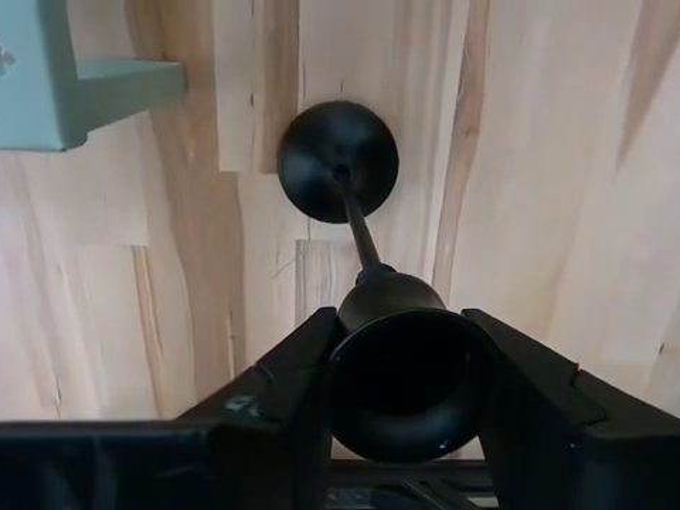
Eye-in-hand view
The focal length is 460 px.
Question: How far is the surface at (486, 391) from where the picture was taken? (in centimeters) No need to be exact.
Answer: 9

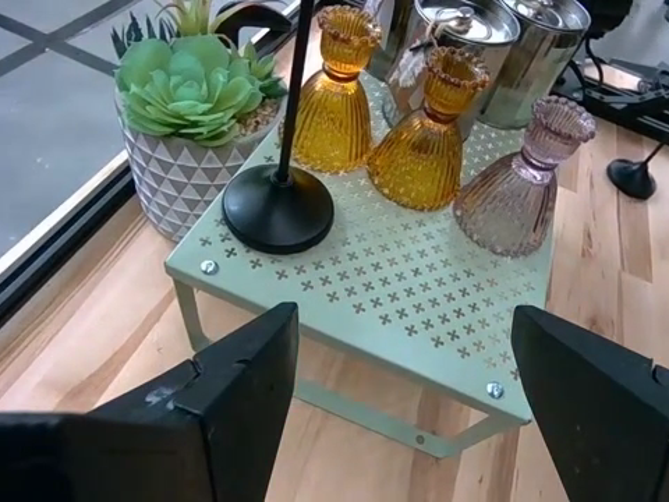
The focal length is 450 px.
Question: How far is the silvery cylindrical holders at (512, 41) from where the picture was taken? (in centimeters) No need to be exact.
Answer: 29

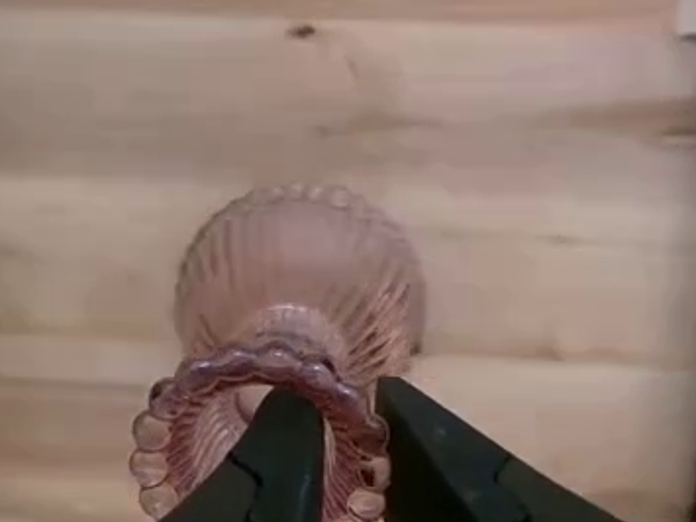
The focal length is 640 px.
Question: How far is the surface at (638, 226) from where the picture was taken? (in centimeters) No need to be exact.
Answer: 18

